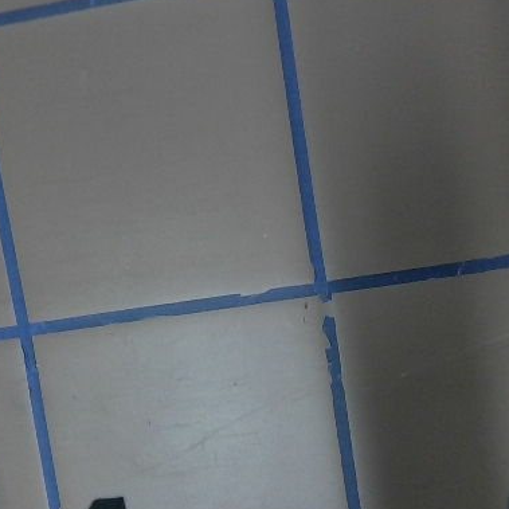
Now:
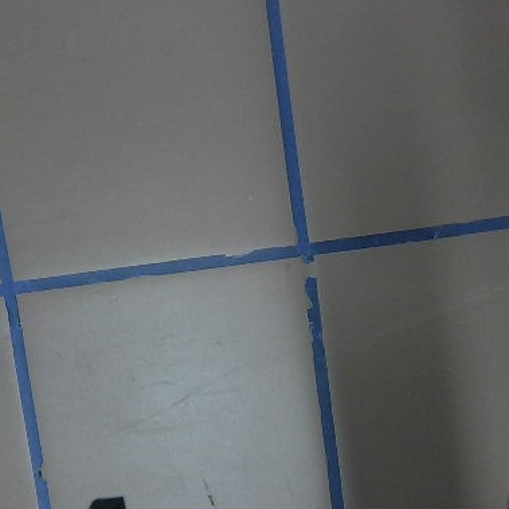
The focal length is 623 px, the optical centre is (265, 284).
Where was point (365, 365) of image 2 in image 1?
[388, 408]
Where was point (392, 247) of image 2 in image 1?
[414, 285]
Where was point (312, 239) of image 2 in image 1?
[329, 277]
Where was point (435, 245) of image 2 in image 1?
[459, 281]
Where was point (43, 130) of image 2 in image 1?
[56, 172]
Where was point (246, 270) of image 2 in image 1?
[262, 310]
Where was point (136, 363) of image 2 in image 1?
[151, 405]
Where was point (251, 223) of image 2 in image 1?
[267, 262]
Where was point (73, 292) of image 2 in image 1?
[87, 333]
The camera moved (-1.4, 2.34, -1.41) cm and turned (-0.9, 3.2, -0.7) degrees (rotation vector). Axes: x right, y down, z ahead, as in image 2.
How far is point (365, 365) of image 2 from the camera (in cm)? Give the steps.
Same point in image 1: (388, 408)
Lens distortion: small
With the camera's turn undone = (388, 408) rotated by (0.9, -3.2, 0.7) degrees = (350, 398)
Shift in y = 398 - 365 = 33 px
Pixels from centre = 398 - 284 = 114 px
Depth = (focal length · move down - pixels from centre · move ahead) / shift = (623 · 2.34 - 114 · (-1.41)) / 33 = (1457.82 - (-160.74)) / 33 = 1618.56 / 33 = 49.0 cm
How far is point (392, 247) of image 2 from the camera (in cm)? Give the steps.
Same point in image 1: (414, 285)
Lens distortion: small
With the camera's turn undone = (414, 285) rotated by (0.9, -3.2, 0.7) degrees = (378, 277)
Shift in y = 277 - 247 = 30 px
Pixels from centre = 277 - 284 = -7 px
Depth = (focal length · move down - pixels from centre · move ahead) / shift = (623 · 2.34 - (-7) · (-1.41)) / 30 = (1457.82 - 9.87) / 30 = 1447.95 / 30 = 48.3 cm
